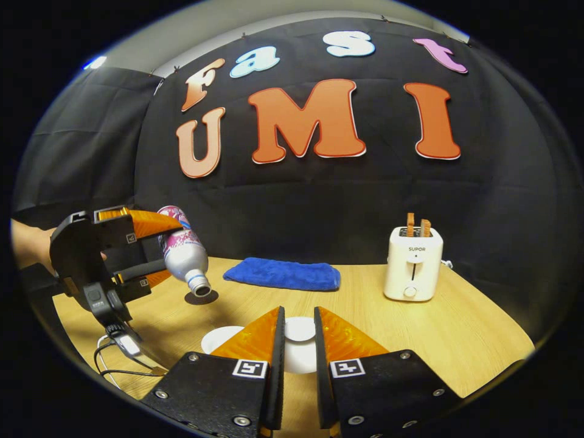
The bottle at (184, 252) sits 0.20 metres from the camera.
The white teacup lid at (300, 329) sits 0.11 metres from the camera.
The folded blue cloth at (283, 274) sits 0.54 metres from the camera.
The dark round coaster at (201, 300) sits 0.41 metres from the camera.
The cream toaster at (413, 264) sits 0.31 metres from the camera.
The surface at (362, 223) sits 0.54 metres from the camera.
